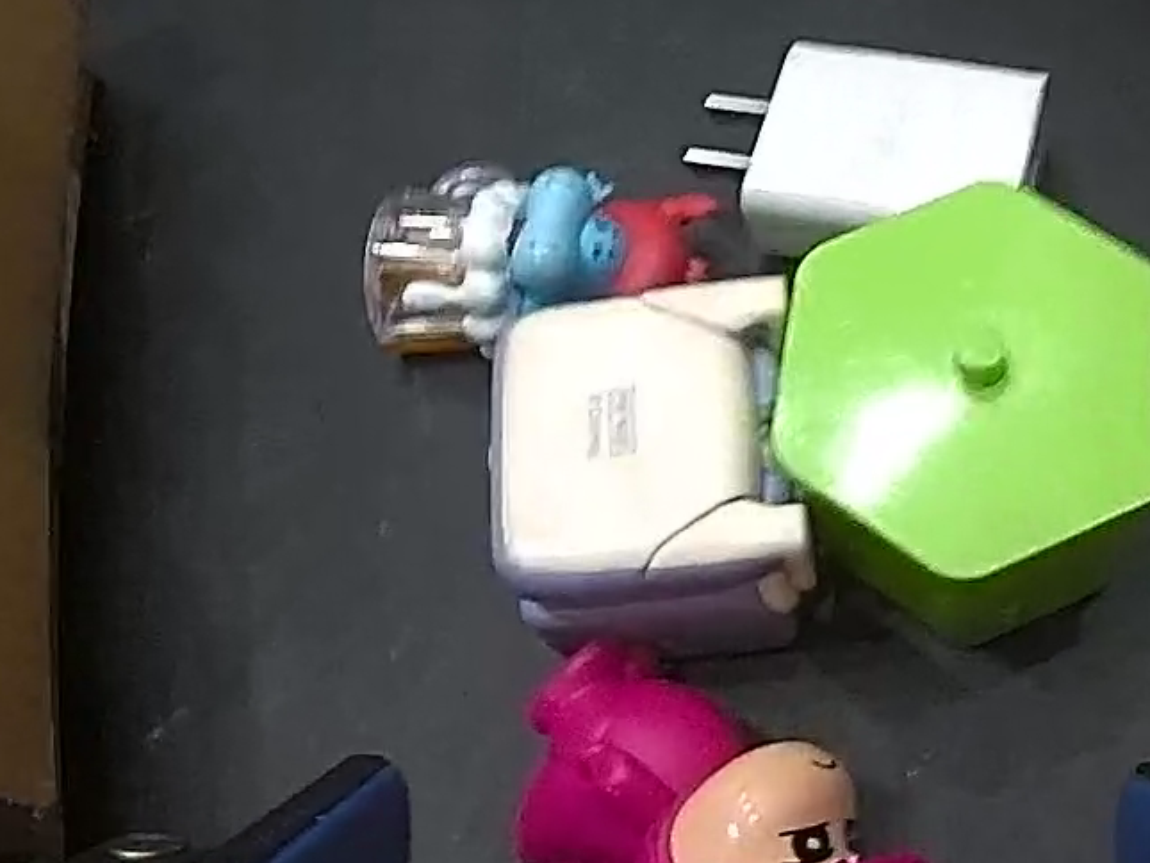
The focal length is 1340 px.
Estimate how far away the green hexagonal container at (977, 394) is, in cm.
17.6
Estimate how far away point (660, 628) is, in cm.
18.5
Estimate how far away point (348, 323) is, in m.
0.237
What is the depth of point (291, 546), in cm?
22.0
